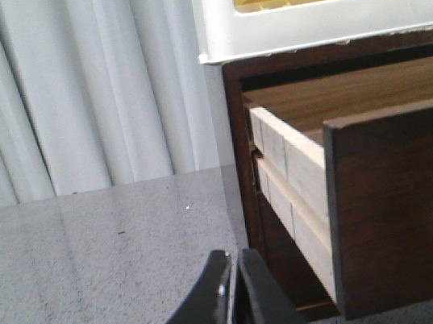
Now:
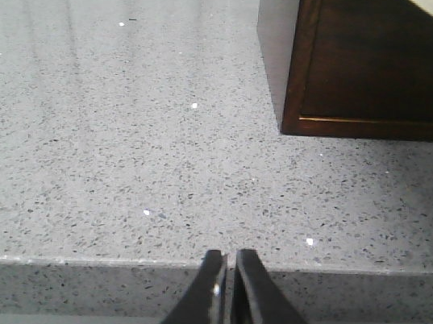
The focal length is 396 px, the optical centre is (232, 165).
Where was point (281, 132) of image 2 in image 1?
out of view
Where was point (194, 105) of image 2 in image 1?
hidden
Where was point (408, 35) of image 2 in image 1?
hidden
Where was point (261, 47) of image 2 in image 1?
[234, 234]
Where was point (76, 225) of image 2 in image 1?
out of view
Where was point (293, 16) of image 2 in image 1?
[245, 239]
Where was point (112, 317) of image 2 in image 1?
out of view
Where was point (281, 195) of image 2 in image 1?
out of view
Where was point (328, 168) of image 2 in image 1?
out of view
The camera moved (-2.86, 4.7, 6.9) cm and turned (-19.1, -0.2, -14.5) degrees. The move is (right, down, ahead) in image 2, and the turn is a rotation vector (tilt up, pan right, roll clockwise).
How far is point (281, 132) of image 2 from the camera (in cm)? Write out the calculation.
Same point in image 1: out of view, so can't triangulate
Depth by eye ≈ 28.4 cm
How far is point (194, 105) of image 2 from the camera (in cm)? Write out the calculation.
Same point in image 1: hidden, so can't triangulate
Depth by eye ≈ 31.5 cm
